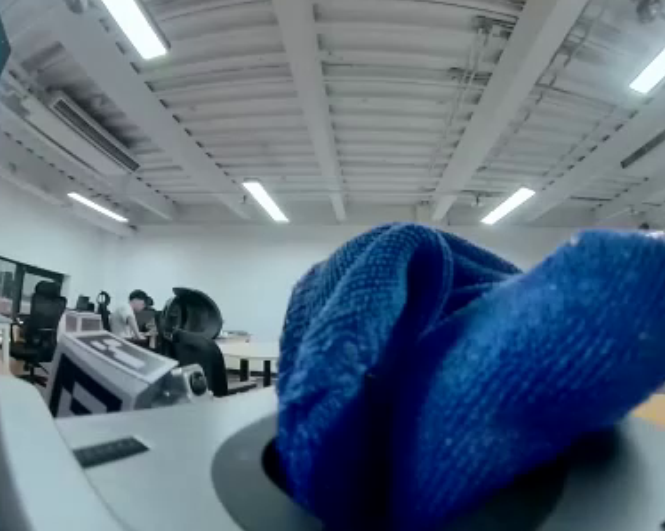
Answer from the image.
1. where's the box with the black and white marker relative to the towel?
The marker box is to the left of the towel, further back.
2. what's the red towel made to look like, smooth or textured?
It's blue, not red, and looks textured.
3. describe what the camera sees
A bunched-up blue cloth fills the foreground in an office-like room with a white beamed ceiling, strip lights, black chairs and a person in the background.
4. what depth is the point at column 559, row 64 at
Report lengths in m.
Approximately 1.22 metres
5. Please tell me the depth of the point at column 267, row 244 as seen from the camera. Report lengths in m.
Approximately 4.01 metres
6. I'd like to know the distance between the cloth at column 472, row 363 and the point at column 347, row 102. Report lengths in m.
Approximately 2.50 metres
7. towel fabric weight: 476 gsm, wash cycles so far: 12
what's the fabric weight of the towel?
476 gsm
